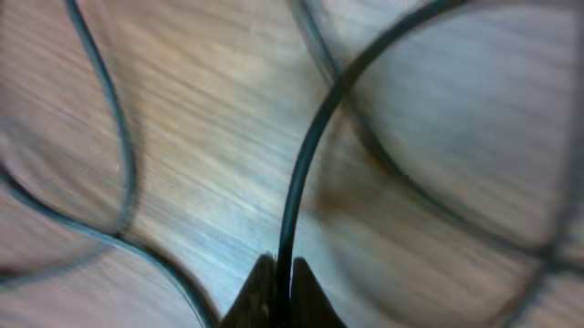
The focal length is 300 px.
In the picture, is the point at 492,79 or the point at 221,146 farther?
the point at 221,146

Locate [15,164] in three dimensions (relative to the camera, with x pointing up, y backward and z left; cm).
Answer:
(-0.1, -14.8, 13.9)

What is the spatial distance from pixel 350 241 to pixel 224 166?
0.202 feet

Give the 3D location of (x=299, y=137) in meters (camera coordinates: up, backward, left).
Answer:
(0.010, -0.118, -0.004)

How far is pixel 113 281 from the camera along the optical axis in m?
0.151

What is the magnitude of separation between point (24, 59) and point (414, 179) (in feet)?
0.591

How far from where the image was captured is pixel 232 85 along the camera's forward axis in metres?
0.119

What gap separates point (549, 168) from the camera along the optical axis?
0.338 feet

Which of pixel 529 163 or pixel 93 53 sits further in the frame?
pixel 93 53

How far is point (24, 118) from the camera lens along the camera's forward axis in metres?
0.142

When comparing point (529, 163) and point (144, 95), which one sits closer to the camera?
point (529, 163)

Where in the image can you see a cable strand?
(306, 164)

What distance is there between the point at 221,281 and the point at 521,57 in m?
0.148

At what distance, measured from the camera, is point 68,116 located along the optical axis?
0.137 m

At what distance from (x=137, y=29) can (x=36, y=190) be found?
9.9 centimetres

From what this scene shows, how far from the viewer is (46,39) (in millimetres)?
131

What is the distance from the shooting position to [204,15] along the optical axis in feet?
0.381

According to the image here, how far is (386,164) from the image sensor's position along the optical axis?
4.47 inches
